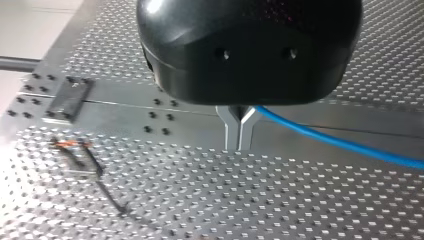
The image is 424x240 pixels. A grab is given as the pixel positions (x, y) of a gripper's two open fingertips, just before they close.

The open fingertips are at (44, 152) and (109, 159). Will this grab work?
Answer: Yes

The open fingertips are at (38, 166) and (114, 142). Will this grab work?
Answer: Yes

